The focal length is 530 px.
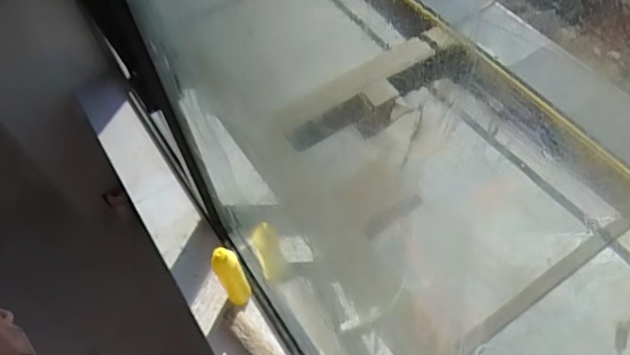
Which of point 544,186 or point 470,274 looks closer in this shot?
point 544,186

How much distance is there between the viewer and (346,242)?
1414 millimetres

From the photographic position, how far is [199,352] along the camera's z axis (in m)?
2.640

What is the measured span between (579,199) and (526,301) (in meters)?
0.336

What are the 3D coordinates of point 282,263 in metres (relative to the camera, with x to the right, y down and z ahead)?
(-0.092, 0.242, 1.478)

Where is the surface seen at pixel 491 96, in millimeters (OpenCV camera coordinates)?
(308, -141, 922)

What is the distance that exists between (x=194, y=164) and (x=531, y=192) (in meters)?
0.755

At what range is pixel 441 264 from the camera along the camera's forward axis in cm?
137.6

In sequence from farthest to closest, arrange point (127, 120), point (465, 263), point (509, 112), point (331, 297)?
point (127, 120), point (331, 297), point (465, 263), point (509, 112)

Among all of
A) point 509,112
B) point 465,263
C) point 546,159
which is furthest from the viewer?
point 465,263

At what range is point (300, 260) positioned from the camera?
1.466 meters

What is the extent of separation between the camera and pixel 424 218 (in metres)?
1.295

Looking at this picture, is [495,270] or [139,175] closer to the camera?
[495,270]

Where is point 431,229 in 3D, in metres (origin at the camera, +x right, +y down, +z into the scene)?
(0.289, 0.130, 1.311)

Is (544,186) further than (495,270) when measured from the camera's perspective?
No

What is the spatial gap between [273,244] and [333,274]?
0.186 meters

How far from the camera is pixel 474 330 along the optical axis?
145.1cm

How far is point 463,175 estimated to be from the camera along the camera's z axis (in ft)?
3.822

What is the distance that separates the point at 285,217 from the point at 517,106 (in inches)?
28.05

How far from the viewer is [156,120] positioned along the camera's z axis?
163.4cm

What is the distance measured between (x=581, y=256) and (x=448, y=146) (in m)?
0.510

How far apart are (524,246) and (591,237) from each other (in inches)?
6.14

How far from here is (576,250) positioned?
1272mm
